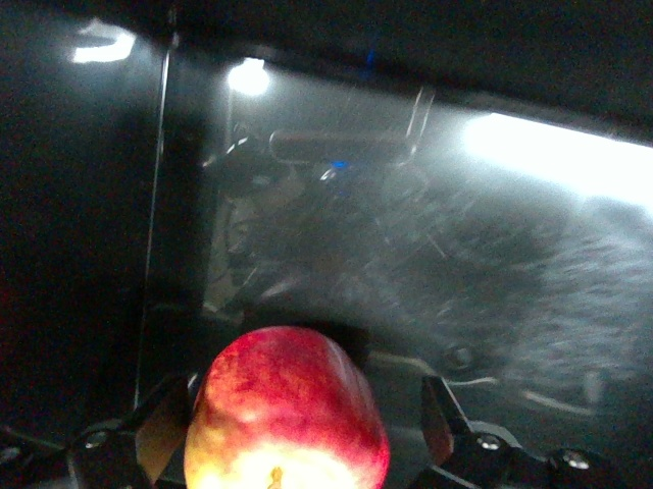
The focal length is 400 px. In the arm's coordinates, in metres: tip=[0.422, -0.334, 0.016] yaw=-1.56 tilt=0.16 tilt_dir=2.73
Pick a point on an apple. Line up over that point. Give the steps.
Apple: at (287, 418)
Going straight down, the gripper lands at: (310, 369)
Gap right in the image ≈ 0.000 m
Gap up in the image ≈ 0.020 m (as if seen from straight overhead; perspective puts the point's pixel below the landing spot)
Image right, in the arm's axes = (cos(yaw), sin(yaw)) = (cos(-1.56), sin(-1.56)) = (0.011, -1.000)
Image up, in the arm's axes = (-sin(yaw), cos(yaw)) = (1.000, 0.011)
Move = gap right * image right + gap up * image up = 0.000 * (0.011, -1.000) + 0.020 * (1.000, 0.011) = (0.020, 0.000) m
Target = tip + move = (0.422, -0.334) + (0.020, 0.000) = (0.442, -0.334) m
Distance to move = sqrt(0.020^2 + 0.000^2) = 0.02000 m
Lined up before moving (within 0.02 m)? 0.02000 >= 0.02, so no
